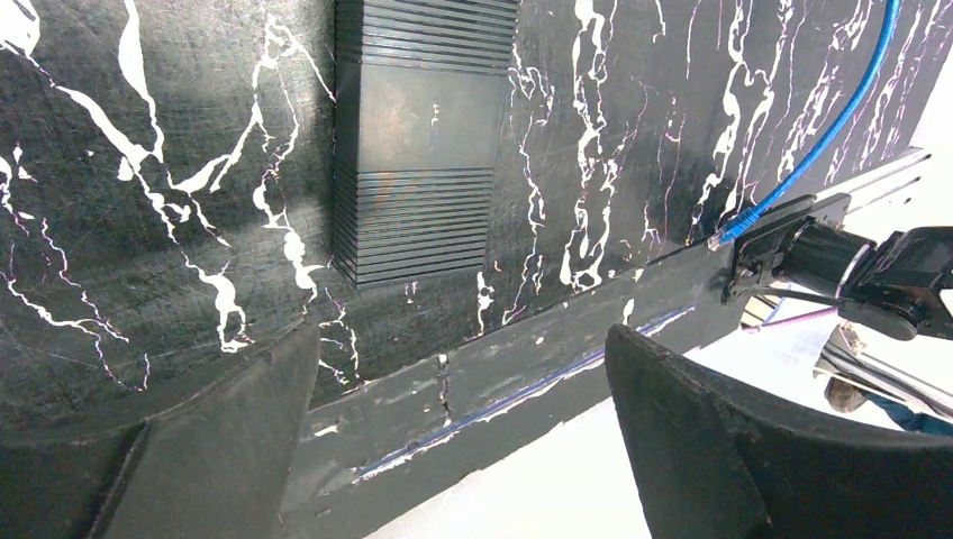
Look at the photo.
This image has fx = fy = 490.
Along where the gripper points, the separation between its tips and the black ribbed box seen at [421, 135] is 0.083 m.
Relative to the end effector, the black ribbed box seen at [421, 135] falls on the left.
